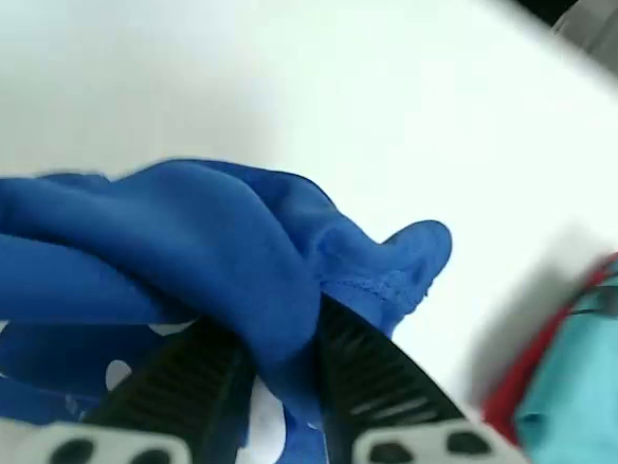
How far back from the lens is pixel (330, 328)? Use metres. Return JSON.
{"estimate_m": 0.115}
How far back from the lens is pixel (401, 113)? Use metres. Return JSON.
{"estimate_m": 0.291}
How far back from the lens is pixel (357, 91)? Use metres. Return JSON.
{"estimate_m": 0.289}
